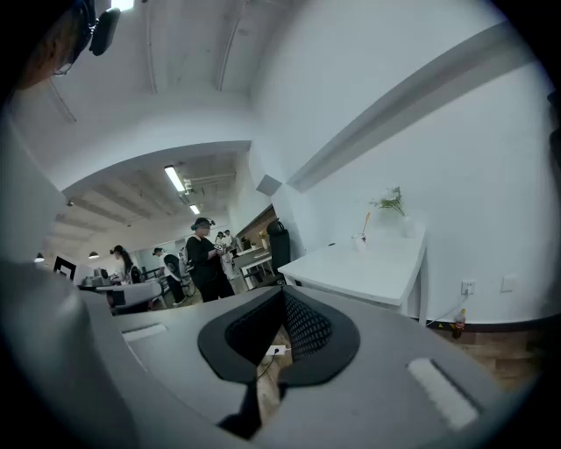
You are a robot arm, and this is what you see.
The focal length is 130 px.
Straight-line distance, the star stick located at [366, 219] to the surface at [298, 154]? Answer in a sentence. The actual distance between the star stick located at [366, 219] and the surface at [298, 154] is close to 75.2 cm.
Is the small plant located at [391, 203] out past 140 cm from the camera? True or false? False.
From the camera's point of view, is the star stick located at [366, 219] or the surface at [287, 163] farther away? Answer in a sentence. When the surface at [287, 163] and the star stick located at [366, 219] are compared by camera distance, the farther is the surface at [287, 163].
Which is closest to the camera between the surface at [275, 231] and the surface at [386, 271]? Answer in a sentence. In the depth comparison of the surface at [275, 231] and the surface at [386, 271], the closer one is the surface at [386, 271].
